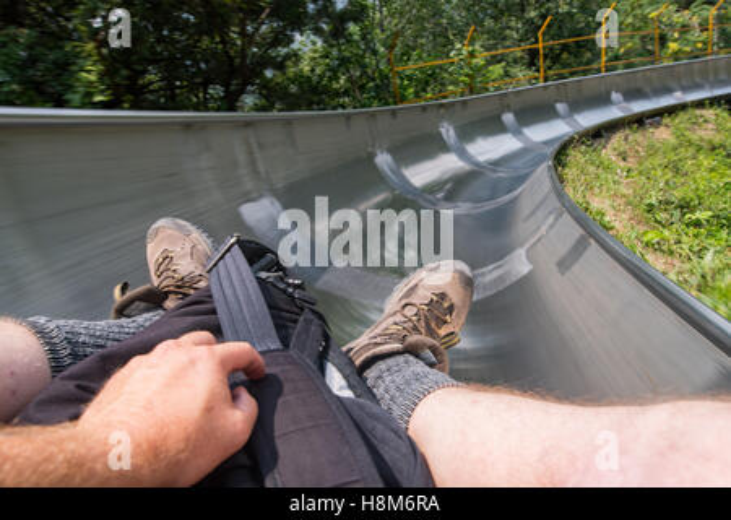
Between the point at 726,327 and the hiking shoe @ 419,316, the lens is nearest to the point at 726,327.
Of the point at 314,429 and the grey sock @ 82,337, the more remote from the camera is the grey sock @ 82,337.
The depth of the point at 153,155 is 97.6 cm.
The point at 151,168 appears at a camera distance of 97.0 cm.
Measured in 3D, the distance from the hiking shoe @ 419,316 to the point at 153,155 is 56.3 cm.
The actual distance between the point at 314,429 and the grey sock @ 82,337 is close to 31.1 cm.
